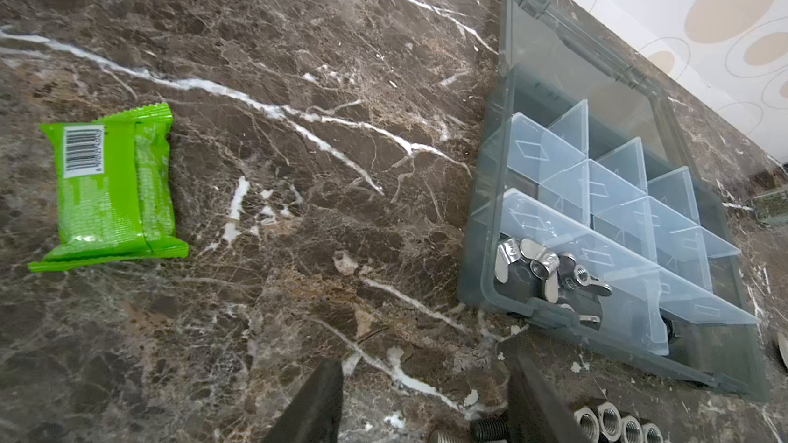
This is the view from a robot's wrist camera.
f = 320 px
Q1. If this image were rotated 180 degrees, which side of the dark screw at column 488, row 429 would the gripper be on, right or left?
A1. right

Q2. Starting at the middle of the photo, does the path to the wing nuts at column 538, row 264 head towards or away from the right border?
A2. towards

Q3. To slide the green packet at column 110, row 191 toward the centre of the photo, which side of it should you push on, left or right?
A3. left

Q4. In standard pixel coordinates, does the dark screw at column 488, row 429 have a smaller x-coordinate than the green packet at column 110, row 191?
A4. no

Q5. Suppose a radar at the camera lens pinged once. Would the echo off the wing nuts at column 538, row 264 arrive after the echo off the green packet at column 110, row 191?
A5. yes

